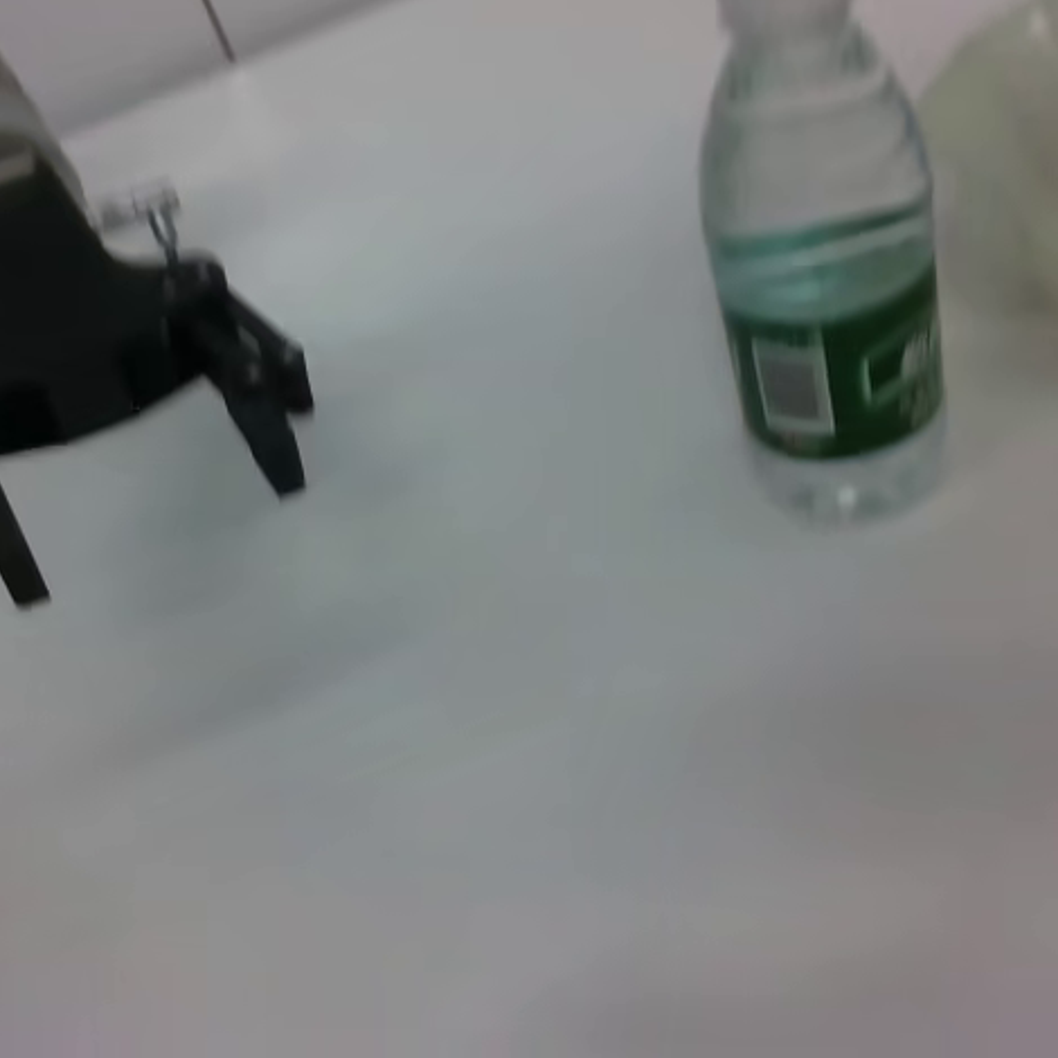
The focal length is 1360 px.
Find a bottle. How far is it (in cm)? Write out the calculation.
Location: (816, 158)
Endpoints: (709, 254), (932, 242)
Size in the image = √((932 − 709)² + (254 − 242)²) = 223 px
Real size ≈ 5.8 cm
Distance from the camera = focal length × real size / size in the image = 1360 × 5.8 / 223 = 35.4 cm
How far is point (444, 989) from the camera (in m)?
0.351
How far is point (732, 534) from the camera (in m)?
0.432
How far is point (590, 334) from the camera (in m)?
0.530
